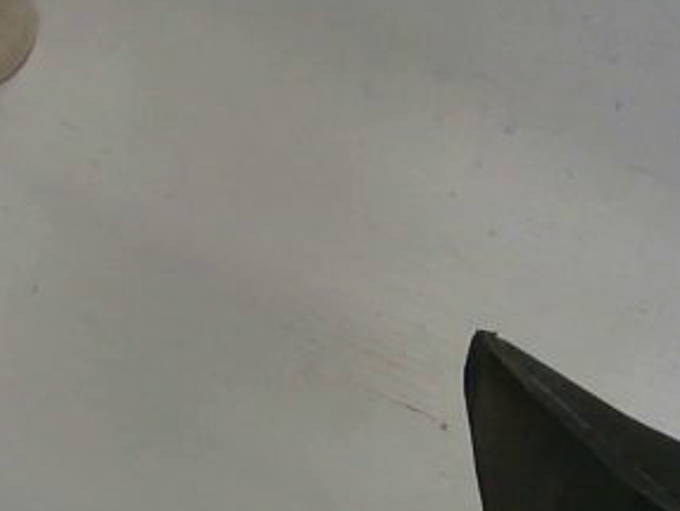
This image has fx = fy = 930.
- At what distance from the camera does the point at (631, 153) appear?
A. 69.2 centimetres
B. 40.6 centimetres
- B.
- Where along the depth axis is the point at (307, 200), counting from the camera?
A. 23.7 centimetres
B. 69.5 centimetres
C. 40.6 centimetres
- C.
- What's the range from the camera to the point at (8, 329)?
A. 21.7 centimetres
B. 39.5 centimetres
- B.
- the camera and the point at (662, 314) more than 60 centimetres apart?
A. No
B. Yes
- A.
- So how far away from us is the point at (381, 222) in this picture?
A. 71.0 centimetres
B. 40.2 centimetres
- B.
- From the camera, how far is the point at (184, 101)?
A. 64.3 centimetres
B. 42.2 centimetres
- B.
